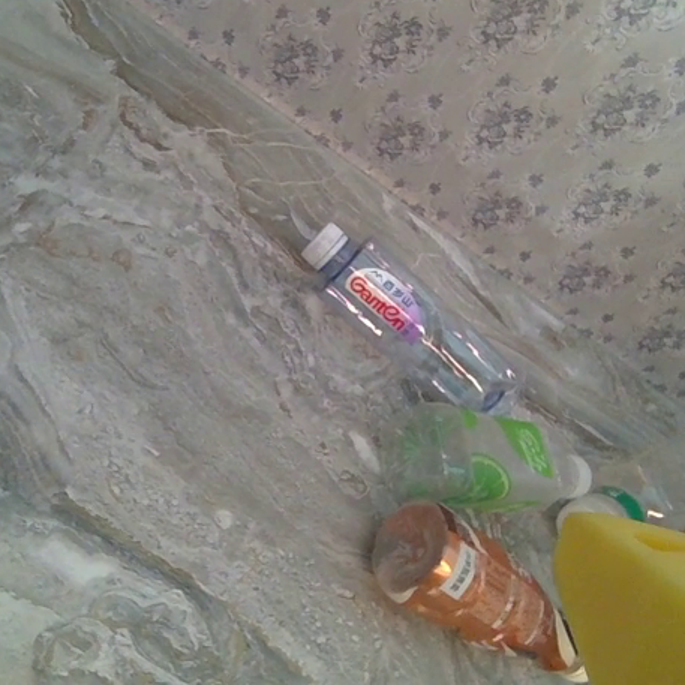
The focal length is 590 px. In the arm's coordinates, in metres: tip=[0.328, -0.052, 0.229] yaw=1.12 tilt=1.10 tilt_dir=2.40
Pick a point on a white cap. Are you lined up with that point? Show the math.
White cap: at (332, 239)
Spot straight below the gripper: (21, 646)
Error right in the image ≈ 0.143 m
Error up in the image ≈ 0.251 m
Image right, in the arm's axes = (cos(yaw), sin(yaw)) = (cos(1.12), sin(1.12)) = (0.436, 0.900)
Image up, in the arm's axes = (-sin(yaw), cos(yaw)) = (-0.900, 0.436)
Move = error right × image right + error up × image up = 0.143 × (0.436, 0.900) + 0.251 × (-0.900, 0.436) = (-0.164, 0.238) m
Target = tip + move = (0.328, -0.052) + (-0.164, 0.238) = (0.164, 0.186) m
Length of the move = √((-0.164)² + 0.238²) = 0.289 m
Lined up (within 0.02 m)? 0.289 ≥ 0.02, so no
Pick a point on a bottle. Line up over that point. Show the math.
Bottle: at (438, 565)
Spot straight below the gripper: (21, 646)
Error right in the image ≈ 0.185 m
Error up in the image ≈ 0.041 m
Image right, in the arm's axes = (cos(yaw), sin(yaw)) = (cos(1.12), sin(1.12)) = (0.436, 0.900)
Image up, in the arm's axes = (-sin(yaw), cos(yaw)) = (-0.900, 0.436)
Move = error right × image right + error up × image up = 0.185 × (0.436, 0.900) + 0.041 × (-0.900, 0.436) = (0.044, 0.184) m
Target = tip + move = (0.328, -0.052) + (0.044, 0.184) = (0.372, 0.132) m
Length of the move = √(0.044² + 0.184²) = 0.189 m
Already lined up (within 0.02 m)? 0.189 ≥ 0.02, so no
